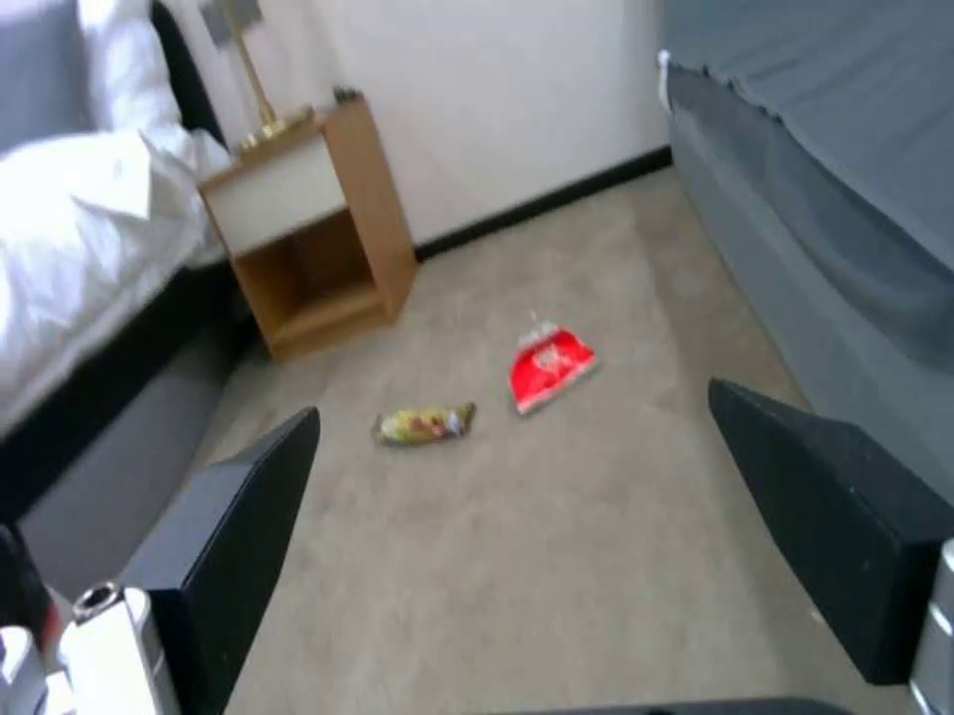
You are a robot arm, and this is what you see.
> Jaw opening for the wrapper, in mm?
65 mm
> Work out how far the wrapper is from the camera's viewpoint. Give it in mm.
924 mm
